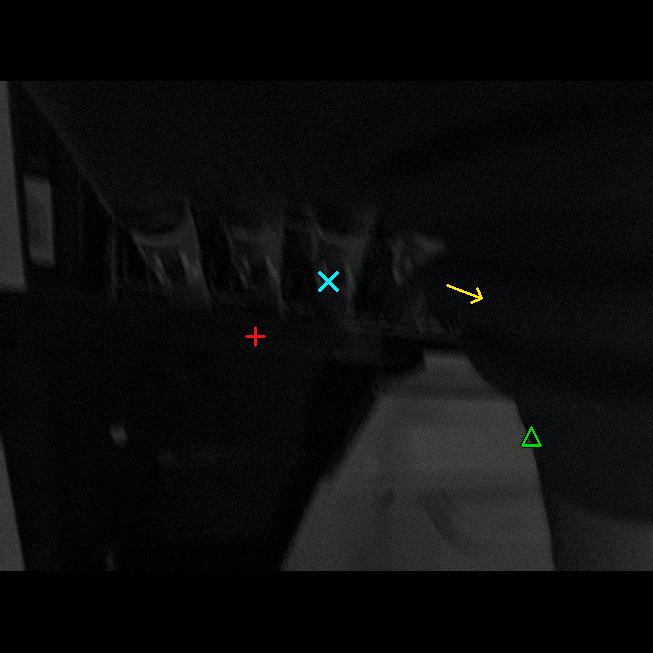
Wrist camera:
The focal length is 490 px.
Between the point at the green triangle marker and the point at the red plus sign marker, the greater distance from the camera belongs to the point at the red plus sign marker.
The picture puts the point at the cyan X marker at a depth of 0.165 meters.
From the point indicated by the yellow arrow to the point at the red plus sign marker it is 0.102 meters.
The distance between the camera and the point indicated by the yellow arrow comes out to 0.072 meters.
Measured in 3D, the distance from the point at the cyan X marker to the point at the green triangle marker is 0.098 meters.
